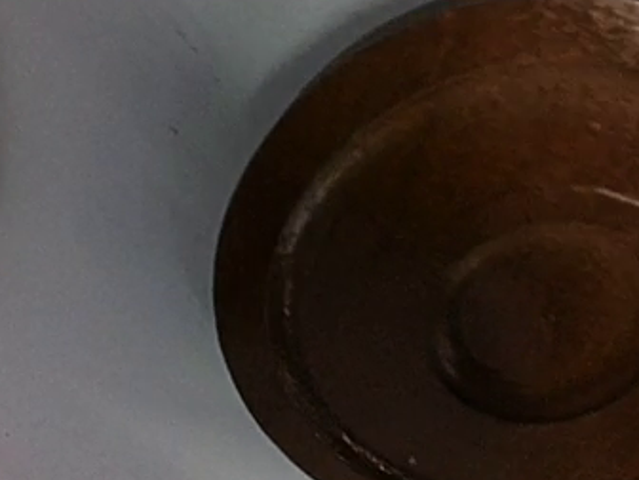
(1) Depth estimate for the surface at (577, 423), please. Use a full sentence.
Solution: The depth of the surface at (577, 423) is 10.8 cm.
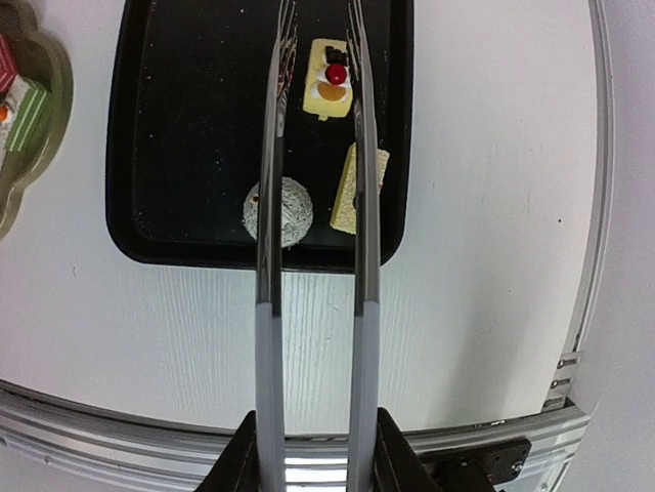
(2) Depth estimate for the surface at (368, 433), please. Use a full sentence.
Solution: The depth of the surface at (368, 433) is 7.5 cm.
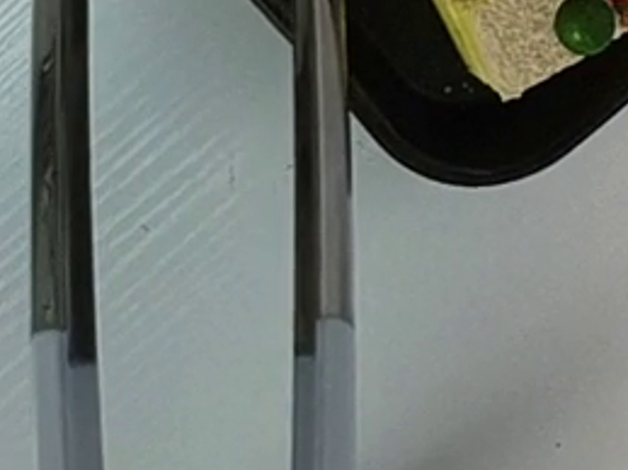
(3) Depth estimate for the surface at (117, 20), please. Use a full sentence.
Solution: The depth of the surface at (117, 20) is 20.4 cm.
